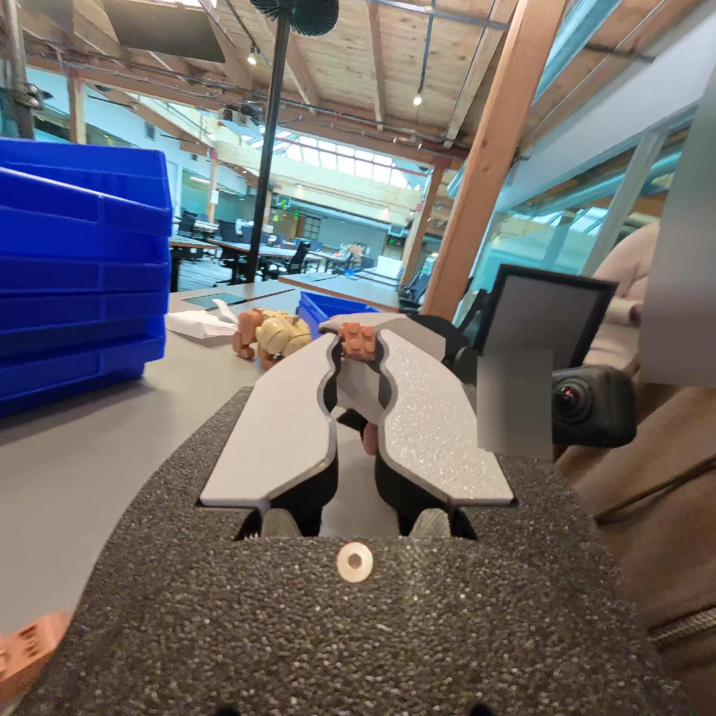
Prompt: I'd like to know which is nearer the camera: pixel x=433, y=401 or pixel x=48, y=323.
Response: pixel x=433, y=401

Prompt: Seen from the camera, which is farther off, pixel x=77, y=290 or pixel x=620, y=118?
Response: pixel x=620, y=118

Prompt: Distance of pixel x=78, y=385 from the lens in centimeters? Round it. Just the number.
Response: 27

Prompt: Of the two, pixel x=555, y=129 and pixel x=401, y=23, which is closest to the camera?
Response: pixel x=401, y=23

